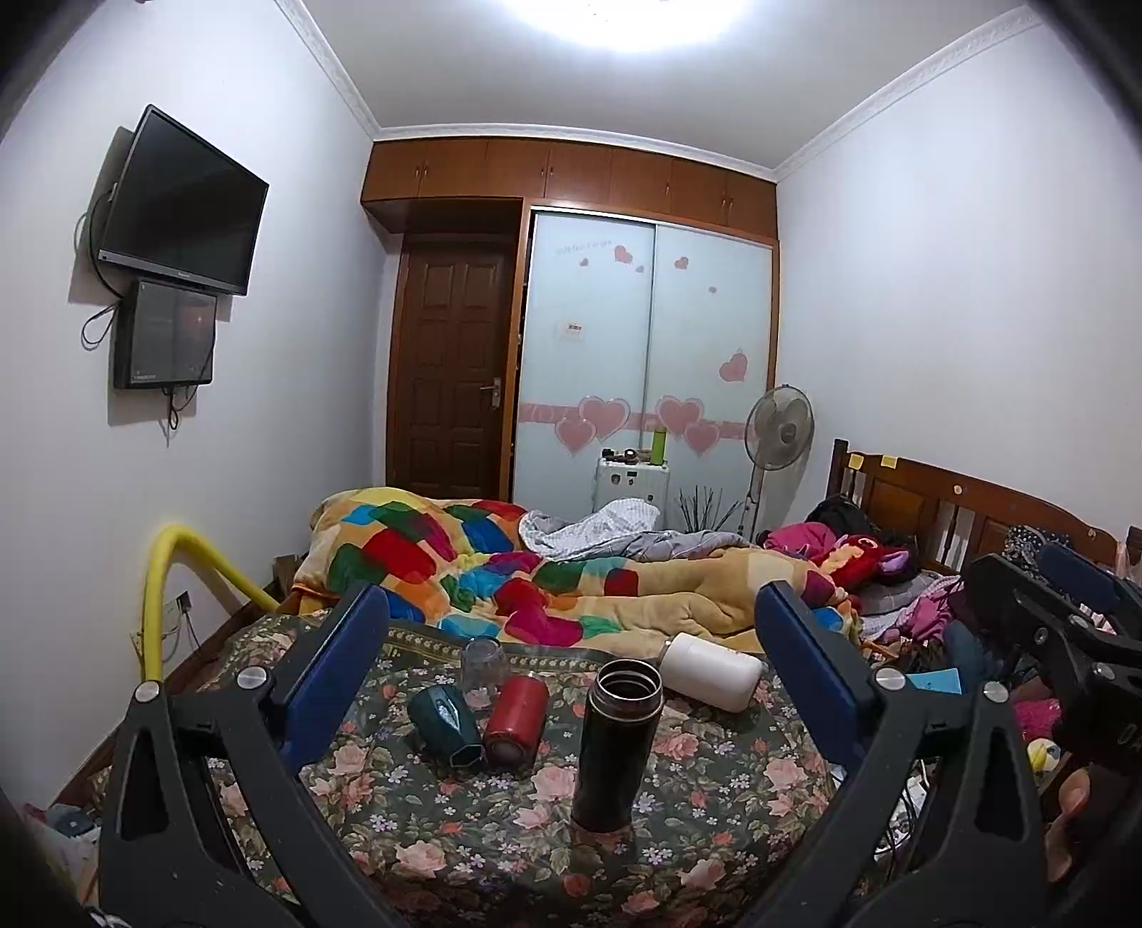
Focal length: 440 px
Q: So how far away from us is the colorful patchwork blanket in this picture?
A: 110.7 cm
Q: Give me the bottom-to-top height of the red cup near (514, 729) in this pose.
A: 6.4 cm
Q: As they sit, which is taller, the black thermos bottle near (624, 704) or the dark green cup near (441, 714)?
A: the black thermos bottle
